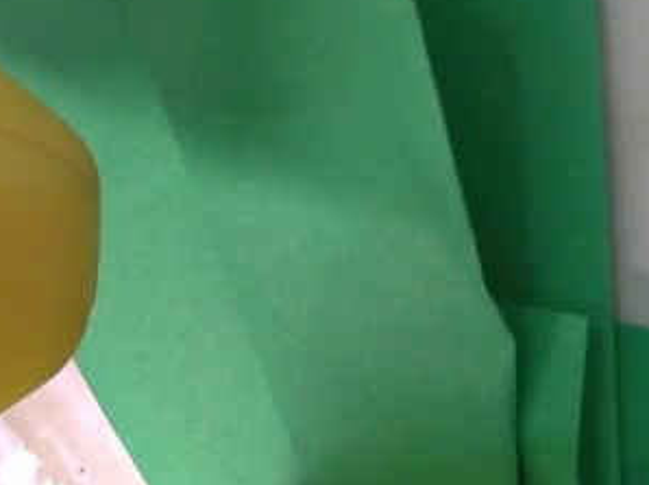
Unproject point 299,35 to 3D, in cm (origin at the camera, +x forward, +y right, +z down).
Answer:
(7.7, -0.2, -1.9)

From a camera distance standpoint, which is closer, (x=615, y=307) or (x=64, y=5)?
(x=615, y=307)

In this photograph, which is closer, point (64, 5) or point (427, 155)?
point (427, 155)

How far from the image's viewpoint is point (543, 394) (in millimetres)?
69

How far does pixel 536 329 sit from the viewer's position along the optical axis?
69 millimetres

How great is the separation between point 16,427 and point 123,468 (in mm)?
28

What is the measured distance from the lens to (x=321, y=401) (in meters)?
0.084

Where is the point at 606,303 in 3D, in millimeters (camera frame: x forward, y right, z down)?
(65, 21, 5)

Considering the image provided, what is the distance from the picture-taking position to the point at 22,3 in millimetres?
107

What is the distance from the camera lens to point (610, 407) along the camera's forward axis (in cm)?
6.7

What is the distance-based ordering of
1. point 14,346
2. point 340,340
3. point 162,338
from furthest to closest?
1. point 162,338
2. point 340,340
3. point 14,346

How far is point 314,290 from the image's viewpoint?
0.082 metres

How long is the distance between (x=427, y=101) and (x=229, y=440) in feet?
0.154

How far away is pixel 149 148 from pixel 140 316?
0.069ft

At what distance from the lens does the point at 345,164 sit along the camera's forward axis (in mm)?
76

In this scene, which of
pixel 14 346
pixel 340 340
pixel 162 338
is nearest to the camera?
pixel 14 346

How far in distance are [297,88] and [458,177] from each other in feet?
0.059

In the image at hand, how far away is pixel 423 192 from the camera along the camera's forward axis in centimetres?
7.1

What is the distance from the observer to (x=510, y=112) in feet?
0.222

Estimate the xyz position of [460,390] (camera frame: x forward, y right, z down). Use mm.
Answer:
(73, 11, 12)

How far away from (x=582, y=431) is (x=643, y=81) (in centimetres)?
2.7
